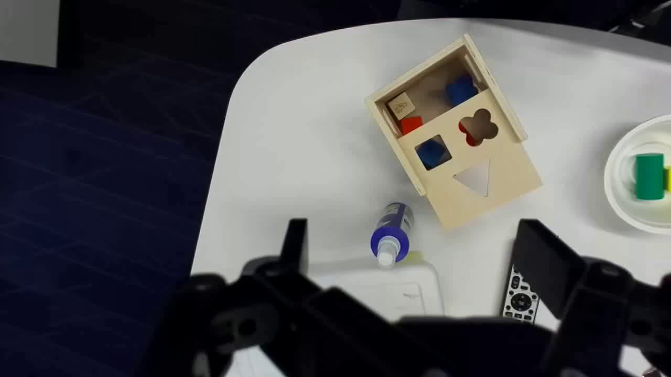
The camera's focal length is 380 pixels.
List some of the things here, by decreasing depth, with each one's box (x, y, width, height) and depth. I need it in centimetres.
1. wooden shape sorter box: [365, 35, 177, 194], 58.6 cm
2. red block: [401, 117, 22, 18], 57.9 cm
3. blue block: [445, 75, 33, 32], 55.1 cm
4. blue block: [416, 139, 31, 31], 53.0 cm
5. white plastic container: [226, 257, 219, 120], 52.0 cm
6. green block: [635, 153, 29, 47], 51.5 cm
7. white bowl: [604, 115, 67, 119], 51.5 cm
8. blue glue bottle: [371, 202, 43, 66], 48.4 cm

